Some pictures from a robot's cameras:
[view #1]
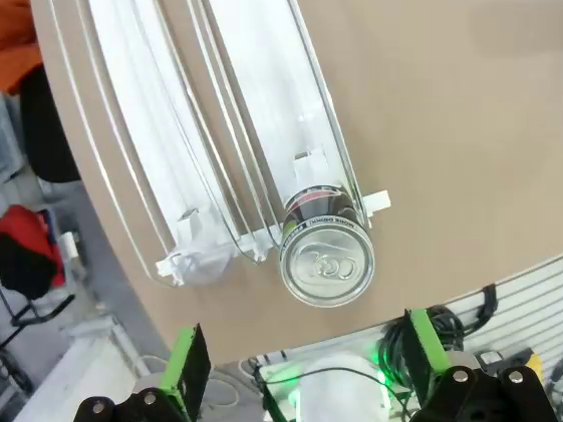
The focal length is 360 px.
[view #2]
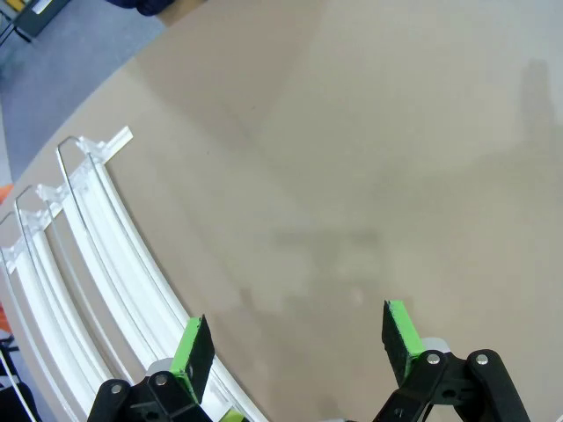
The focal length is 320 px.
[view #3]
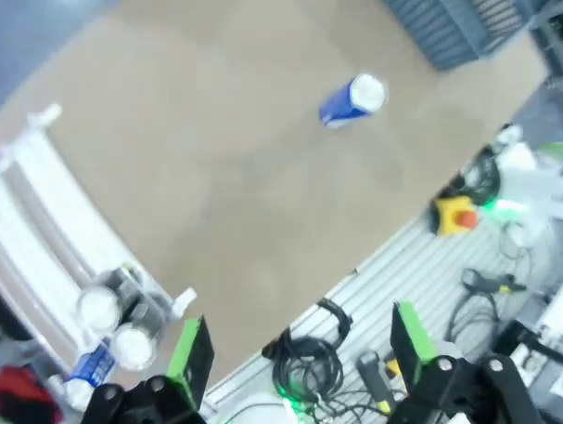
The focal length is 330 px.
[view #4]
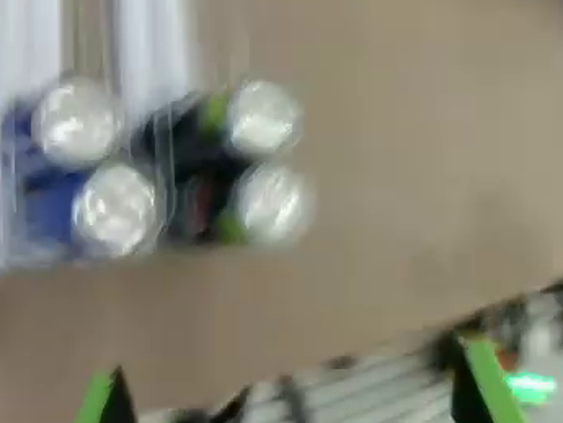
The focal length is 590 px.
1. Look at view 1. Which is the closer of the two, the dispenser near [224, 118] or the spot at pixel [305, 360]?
dispenser near [224, 118]
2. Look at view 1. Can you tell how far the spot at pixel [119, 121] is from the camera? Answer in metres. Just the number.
0.327
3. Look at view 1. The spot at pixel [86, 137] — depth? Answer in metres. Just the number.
0.333
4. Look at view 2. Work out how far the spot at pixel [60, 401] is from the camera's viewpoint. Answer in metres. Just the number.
0.258
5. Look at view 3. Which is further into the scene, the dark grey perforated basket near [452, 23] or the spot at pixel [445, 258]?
spot at pixel [445, 258]
